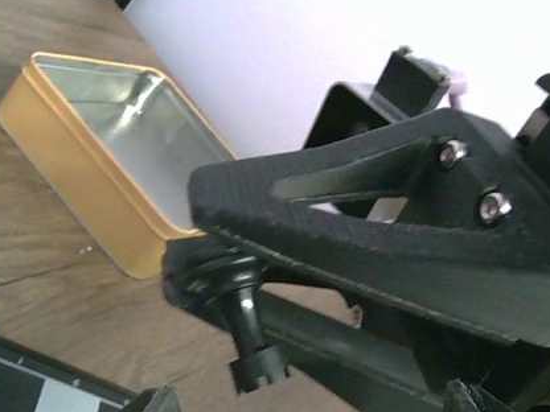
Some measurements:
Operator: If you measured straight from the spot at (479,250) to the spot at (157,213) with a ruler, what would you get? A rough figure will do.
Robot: around 12 in
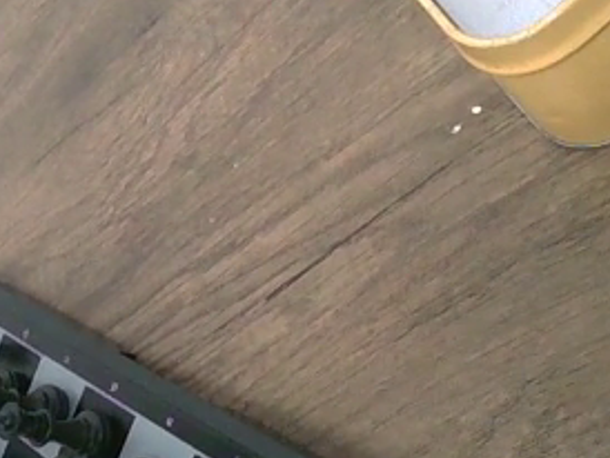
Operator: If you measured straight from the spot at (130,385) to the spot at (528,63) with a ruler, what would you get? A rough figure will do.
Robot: around 7 in
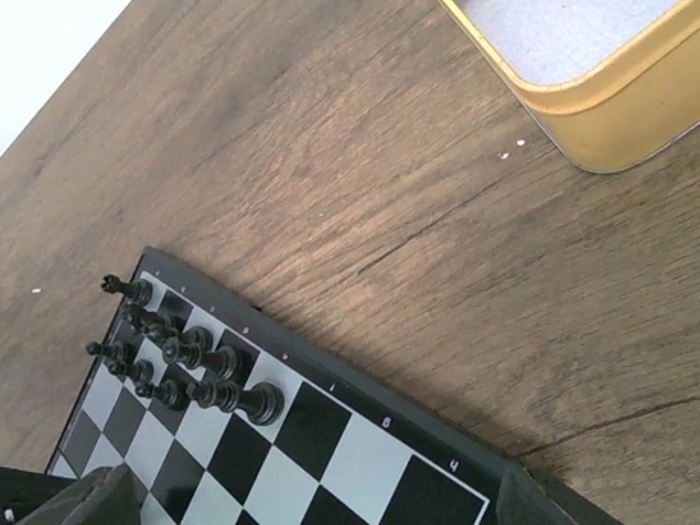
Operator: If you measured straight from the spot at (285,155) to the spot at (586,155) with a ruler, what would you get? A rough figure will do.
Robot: around 7 in
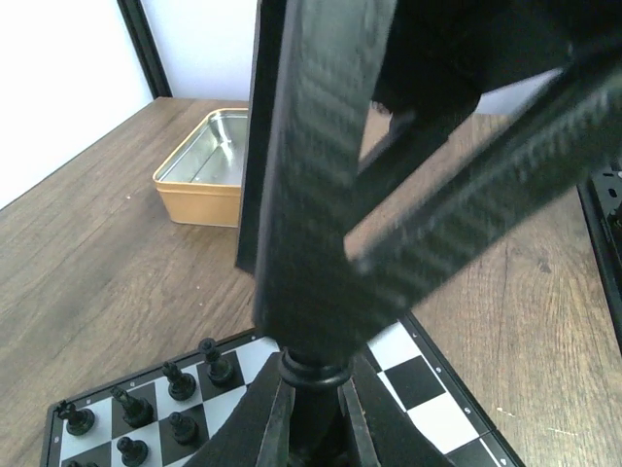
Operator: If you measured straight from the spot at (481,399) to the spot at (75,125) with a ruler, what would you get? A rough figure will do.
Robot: around 28 in
